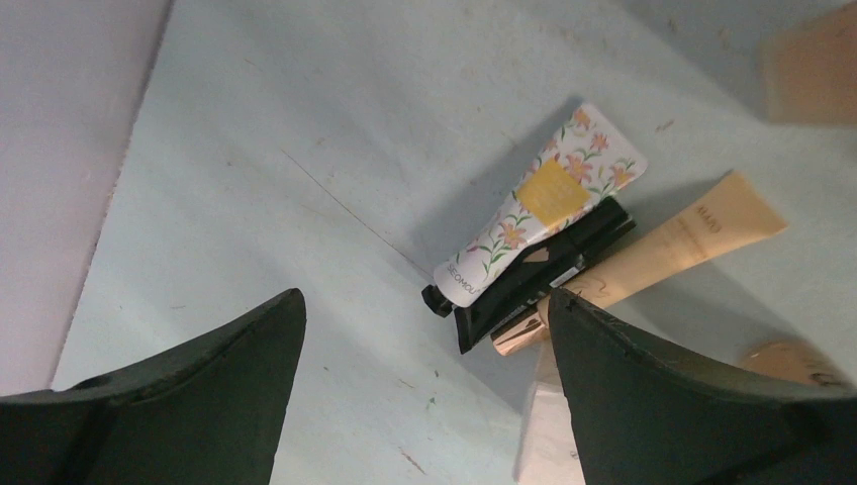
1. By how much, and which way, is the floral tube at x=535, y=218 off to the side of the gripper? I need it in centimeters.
4.7 cm to the right.
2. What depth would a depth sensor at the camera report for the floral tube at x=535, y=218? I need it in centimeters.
18.8 cm.
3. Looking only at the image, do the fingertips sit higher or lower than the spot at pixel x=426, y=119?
Lower.
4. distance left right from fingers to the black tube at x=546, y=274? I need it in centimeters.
5.3 cm to the right.
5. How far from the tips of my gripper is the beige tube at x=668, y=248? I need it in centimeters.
10.3 cm.
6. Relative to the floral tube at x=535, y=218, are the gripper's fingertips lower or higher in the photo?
Lower.
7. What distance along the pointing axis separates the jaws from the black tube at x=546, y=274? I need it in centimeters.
3.1 cm.
